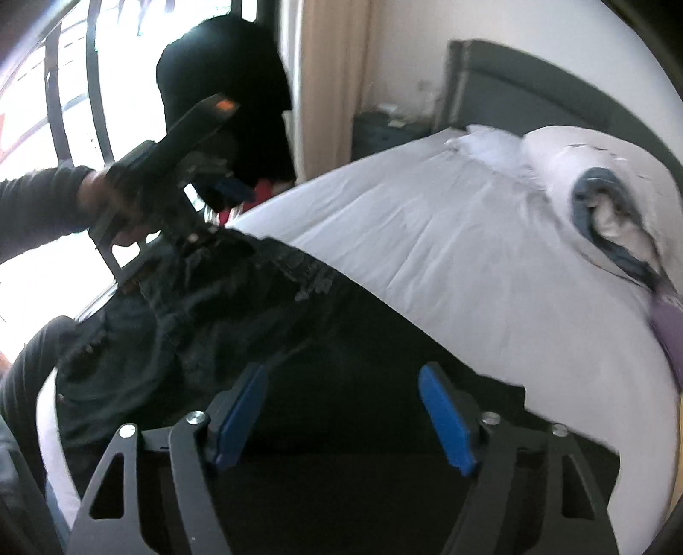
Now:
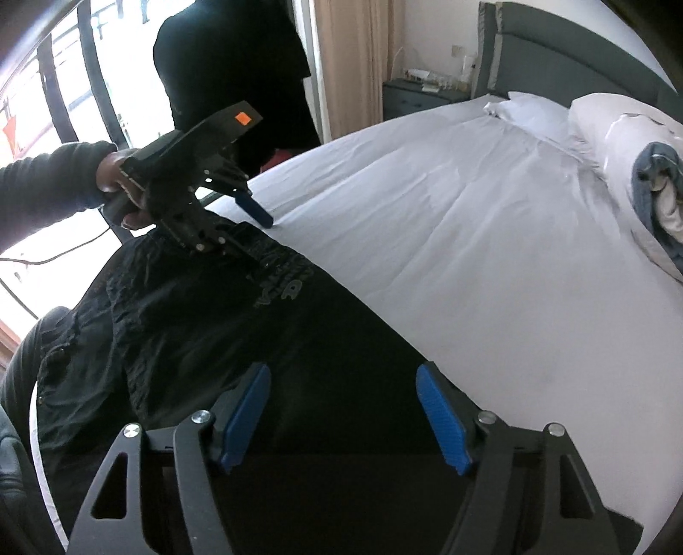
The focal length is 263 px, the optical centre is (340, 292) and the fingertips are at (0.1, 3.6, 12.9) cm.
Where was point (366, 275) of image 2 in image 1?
[369, 282]
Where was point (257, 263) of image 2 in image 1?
[287, 264]
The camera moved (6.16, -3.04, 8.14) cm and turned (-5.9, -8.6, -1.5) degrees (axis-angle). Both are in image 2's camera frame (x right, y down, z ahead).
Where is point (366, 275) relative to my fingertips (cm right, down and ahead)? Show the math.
Same point in image 1: (369, 282)
Lens distortion: small
With the camera's turn undone = (369, 282) rotated by (5.9, 8.6, 1.5) degrees = (411, 255)
Parallax in x = 411 - 366 = 45 px
Pixels from centre = 411 - 340 = 71 px
Depth = (focal length * move right - pixels from centre * move ahead) / parallax = (263 * 6.16 - 71 * 8.14) / 45 = (1620.08 - 577.94) / 45 = 1042.14 / 45 = 23.2 cm
Right of the camera = (x - centre x) * depth / focal length = (366 - 340) * 23.2 / 263 = 2.3 cm
Down from the camera = (y - centre y) * depth / focal length = (275 - 292) * 23.2 / 263 = -1.5 cm
From the fingertips = (right, down, depth) - fingertips = (2.3, -1.5, 23.2) - (0.1, 3.6, 12.9) = (2.2, -5.1, 10.3) cm
Between the fingers? no
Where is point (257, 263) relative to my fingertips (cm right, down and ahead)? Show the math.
Same point in image 1: (287, 264)
Lens distortion: small
With the camera's turn undone = (287, 264) rotated by (5.9, 8.6, 1.5) degrees = (328, 236)
Parallax in x = 328 - 257 = 71 px
Pixels from centre = 328 - 340 = -12 px
Depth = (focal length * move right - pixels from centre * move ahead) / parallax = (263 * 6.16 - (-12) * 8.14) / 71 = (1620.08 - (-97.68)) / 71 = 1717.76 / 71 = 24.2 cm
Right of the camera ≈ -7.9 cm
Down from the camera ≈ -2.8 cm
From the fingertips = (right, down, depth) - fingertips = (-7.9, -2.8, 24.2) - (0.1, 3.6, 12.9) = (-8.0, -6.4, 11.3) cm
Between the fingers? no
